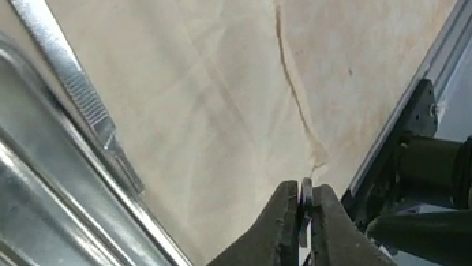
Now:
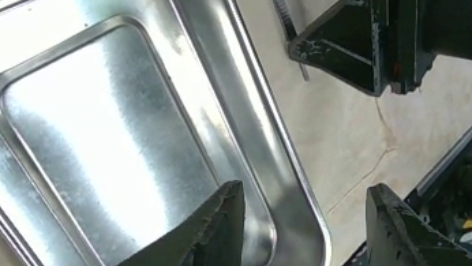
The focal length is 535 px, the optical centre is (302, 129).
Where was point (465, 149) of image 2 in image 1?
[400, 120]
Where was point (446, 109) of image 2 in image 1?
[379, 83]
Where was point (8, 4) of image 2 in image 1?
out of view
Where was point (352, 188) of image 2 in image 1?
hidden
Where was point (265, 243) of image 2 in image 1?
out of view
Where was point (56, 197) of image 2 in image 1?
out of view
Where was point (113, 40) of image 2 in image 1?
out of view
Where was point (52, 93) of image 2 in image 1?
out of view
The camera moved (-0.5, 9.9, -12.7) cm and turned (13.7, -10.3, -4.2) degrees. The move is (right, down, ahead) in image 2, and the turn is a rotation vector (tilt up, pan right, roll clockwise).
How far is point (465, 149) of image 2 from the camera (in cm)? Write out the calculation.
Match in image 1: (400, 120)
Lens distortion: small
With the camera's turn undone = (400, 120) rotated by (-13.7, 10.3, 4.2) degrees = (504, 265)
Disparity in y = 265 − 149 = 116 px
Pixels from centre = 265 − 129 = 136 px
Depth = (focal length × move down − pixels from centre × move ahead) / disparity = (535 × 9.9 − 136 × (-12.7)) / 116 = (5296.5 − (-1727.2)) / 116 = 7023.7 / 116 = 60.5 cm
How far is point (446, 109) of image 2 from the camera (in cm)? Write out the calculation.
Match in image 1: (379, 83)
Lens distortion: small
With the camera's turn undone = (379, 83) rotated by (-13.7, 10.3, 4.2) degrees = (481, 223)
Disparity in y = 223 − 109 = 114 px
Pixels from centre = 223 − 129 = 94 px
Depth = (focal length × move down − pixels from centre × move ahead) / disparity = (535 × 9.9 − 94 × (-12.7)) / 114 = (5296.5 − (-1193.8)) / 114 = 6490.3 / 114 = 56.9 cm
